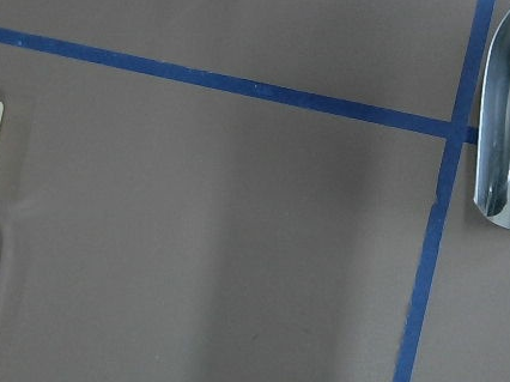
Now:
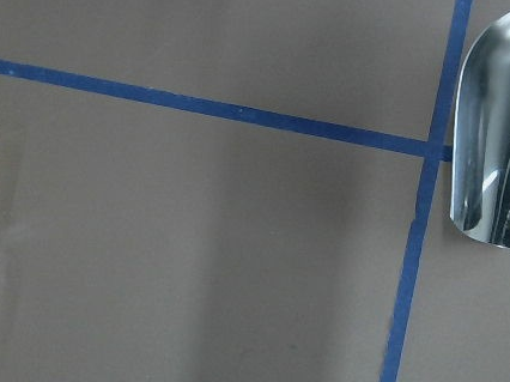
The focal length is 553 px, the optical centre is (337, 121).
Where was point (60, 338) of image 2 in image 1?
[68, 316]
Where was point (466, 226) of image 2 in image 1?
[490, 212]
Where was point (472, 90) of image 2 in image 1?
[500, 68]
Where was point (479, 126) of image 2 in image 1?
[506, 106]
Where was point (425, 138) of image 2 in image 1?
[448, 118]
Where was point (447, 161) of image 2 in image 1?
[470, 142]
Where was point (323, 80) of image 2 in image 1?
[342, 56]
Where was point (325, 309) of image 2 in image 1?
[339, 293]
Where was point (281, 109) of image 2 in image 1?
[298, 86]
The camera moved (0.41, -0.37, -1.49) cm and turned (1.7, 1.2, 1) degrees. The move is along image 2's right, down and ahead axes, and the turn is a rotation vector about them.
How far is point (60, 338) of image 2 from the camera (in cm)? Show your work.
Match in image 1: (68, 316)
Lens distortion: small
Corrected for the turn = (68, 316) rotated by (-1.7, -1.2, -1) degrees = (54, 342)
Parallax in x = 54 − 60 = -6 px, too small to triangulate
Estimated depth ≈ 36.6 cm
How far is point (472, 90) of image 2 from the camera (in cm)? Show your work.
Match in image 1: (500, 68)
Lens distortion: small
Corrected for the turn = (500, 68) rotated by (-1.7, -1.2, -1) degrees = (486, 82)
Parallax in x = 486 − 472 = 14 px
Pixels from centre = 486 − 337 = 149 px
Depth = (focal length × move right − pixels from centre × move ahead) ÷ parallax = (553 × 0.41 − 149 × (-1.49)) ÷ 14 = (226.73 − (-222.01)) ÷ 14 = 448.74 ÷ 14 = 32.1 cm
